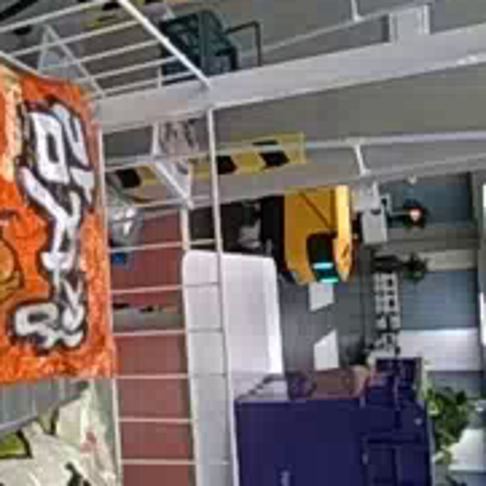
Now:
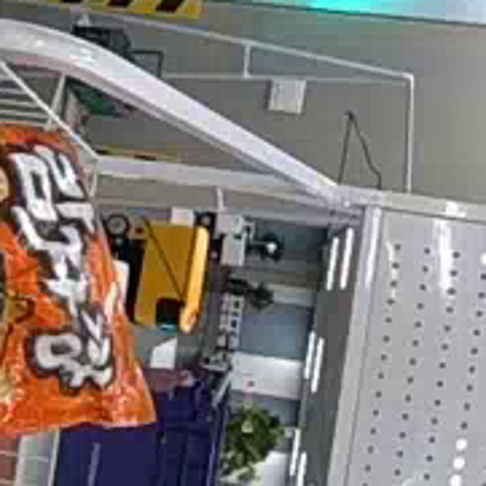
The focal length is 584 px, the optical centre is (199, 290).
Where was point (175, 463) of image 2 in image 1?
[386, 482]
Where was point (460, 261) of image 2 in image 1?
out of view
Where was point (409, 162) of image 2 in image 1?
out of view
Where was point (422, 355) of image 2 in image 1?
out of view
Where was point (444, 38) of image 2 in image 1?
out of view
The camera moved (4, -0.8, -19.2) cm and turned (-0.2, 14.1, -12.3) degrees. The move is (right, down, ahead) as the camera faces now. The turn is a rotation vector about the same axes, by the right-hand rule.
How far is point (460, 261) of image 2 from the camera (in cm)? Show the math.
Match in image 1: out of view, so can't triangulate
Depth ~ 50.2 cm
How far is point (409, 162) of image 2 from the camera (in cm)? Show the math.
Match in image 1: out of view, so can't triangulate
Depth ~ 198.4 cm
